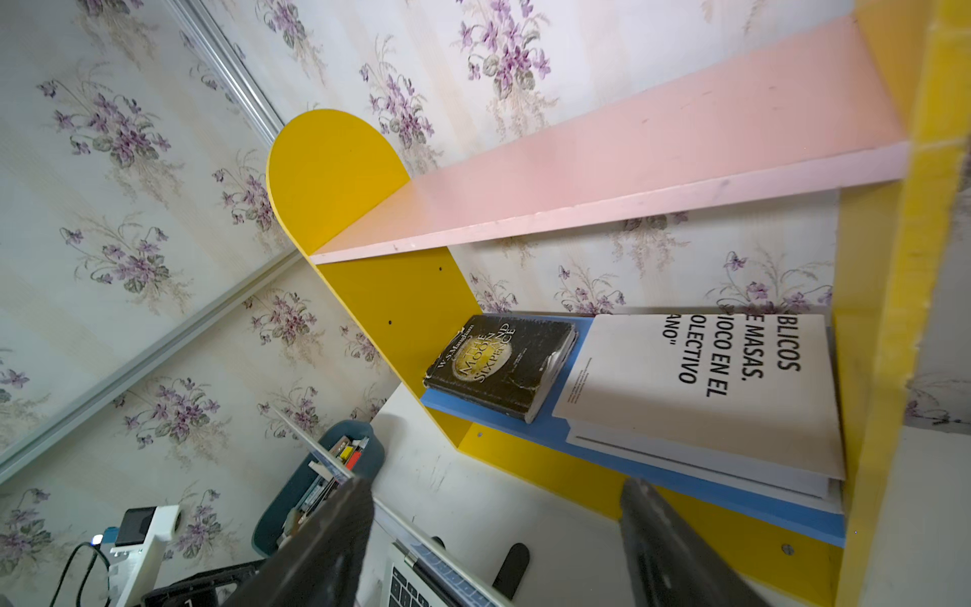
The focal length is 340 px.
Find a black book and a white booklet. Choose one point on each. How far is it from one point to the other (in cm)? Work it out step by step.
Black book: pixel (497, 367), depth ≈ 49.9 cm
White booklet: pixel (709, 393), depth ≈ 30.6 cm
Gap in the image plane ≈ 18.6 cm
Depth gap = 49.9 - 30.6 = 19.3 cm
Distance = sqrt(gap in the image plane^2 + depth gap^2) = sqrt(18.6^2 + 19.3^2) = 26.8 cm
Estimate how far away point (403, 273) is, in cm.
53.7
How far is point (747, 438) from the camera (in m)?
0.266
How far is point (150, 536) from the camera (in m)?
0.335
